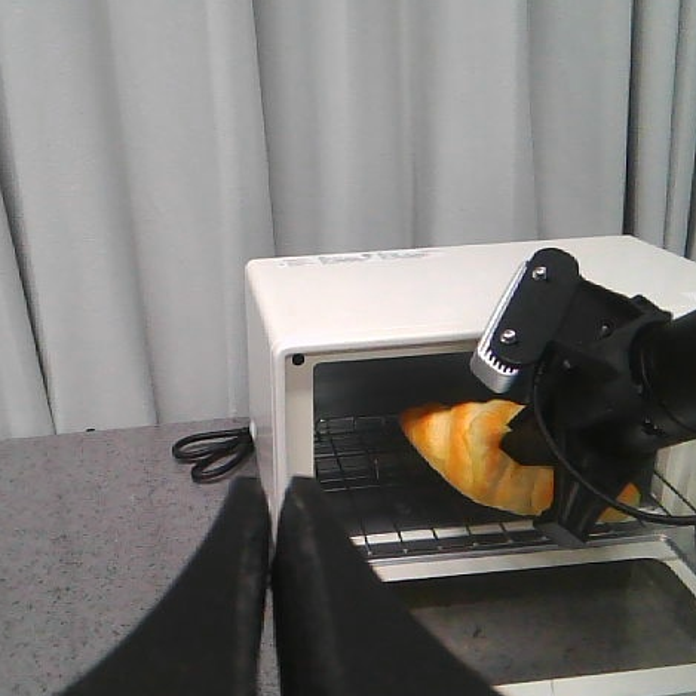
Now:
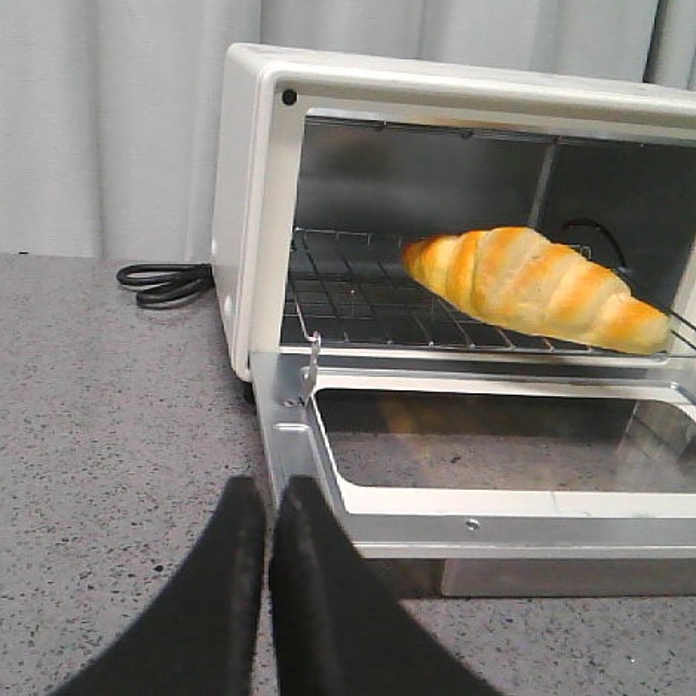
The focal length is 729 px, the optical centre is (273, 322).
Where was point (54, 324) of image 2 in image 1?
[124, 512]
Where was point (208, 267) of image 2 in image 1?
[249, 433]
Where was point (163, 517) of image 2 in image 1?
out of view
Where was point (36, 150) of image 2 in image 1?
[93, 345]
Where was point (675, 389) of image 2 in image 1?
[665, 542]
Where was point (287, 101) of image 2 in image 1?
[296, 363]
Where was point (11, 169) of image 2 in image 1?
[73, 363]
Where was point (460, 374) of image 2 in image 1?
[472, 551]
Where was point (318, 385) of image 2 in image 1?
hidden
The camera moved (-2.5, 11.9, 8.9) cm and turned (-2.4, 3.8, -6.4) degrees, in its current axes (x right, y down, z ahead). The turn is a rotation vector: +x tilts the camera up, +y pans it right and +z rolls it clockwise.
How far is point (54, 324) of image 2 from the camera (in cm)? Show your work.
In image 1: (124, 512)
Lens distortion: small
With the camera's turn undone = (124, 512) rotated by (2.4, -3.8, 6.4) degrees = (56, 462)
Disparity in y = 462 − 324 = 138 px
Pixels from centre = 462 − 322 = 140 px
Depth = (focal length × move down − pixels from centre × move ahead) / disparity = (729 × 11.9 − 140 × 8.9) / 138 = (8675.1 − 1246) / 138 = 7429.1 / 138 = 53.8 cm
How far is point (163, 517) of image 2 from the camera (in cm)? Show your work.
In image 1: out of view, so can't triangulate
Depth by eye ≈ 35.5 cm
